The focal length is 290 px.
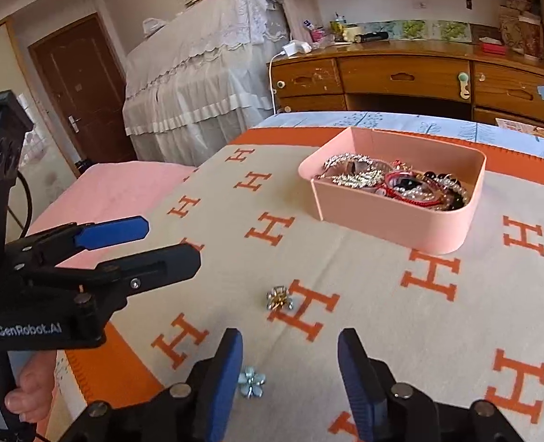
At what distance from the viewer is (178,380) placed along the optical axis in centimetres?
19.5

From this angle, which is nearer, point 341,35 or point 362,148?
point 362,148

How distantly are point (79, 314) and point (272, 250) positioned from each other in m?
0.213

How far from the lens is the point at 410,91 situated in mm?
851

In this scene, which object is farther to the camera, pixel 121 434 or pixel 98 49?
pixel 98 49

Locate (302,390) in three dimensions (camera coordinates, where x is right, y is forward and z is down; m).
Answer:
(0.019, 0.164, 0.110)

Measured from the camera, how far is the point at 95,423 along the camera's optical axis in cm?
5.4

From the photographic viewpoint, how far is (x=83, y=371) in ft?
0.748

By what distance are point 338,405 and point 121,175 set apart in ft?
4.319

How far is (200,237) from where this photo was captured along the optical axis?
340 mm

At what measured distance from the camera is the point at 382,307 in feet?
0.636

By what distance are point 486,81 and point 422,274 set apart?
2.801 ft

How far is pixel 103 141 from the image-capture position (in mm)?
2807

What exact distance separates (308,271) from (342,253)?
1.38 inches

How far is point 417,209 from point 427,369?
117mm

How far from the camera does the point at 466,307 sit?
167 millimetres

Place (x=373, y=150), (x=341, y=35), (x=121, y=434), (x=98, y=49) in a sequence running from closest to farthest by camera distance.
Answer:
(x=121, y=434) < (x=373, y=150) < (x=341, y=35) < (x=98, y=49)

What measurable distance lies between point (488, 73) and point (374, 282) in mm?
877

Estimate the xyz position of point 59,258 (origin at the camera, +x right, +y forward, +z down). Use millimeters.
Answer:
(-144, 153, 19)

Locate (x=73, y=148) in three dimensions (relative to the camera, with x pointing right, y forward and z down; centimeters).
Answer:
(-216.5, 253.2, -86.6)

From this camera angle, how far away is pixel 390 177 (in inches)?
10.58

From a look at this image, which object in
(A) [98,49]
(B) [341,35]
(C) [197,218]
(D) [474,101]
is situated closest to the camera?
(C) [197,218]
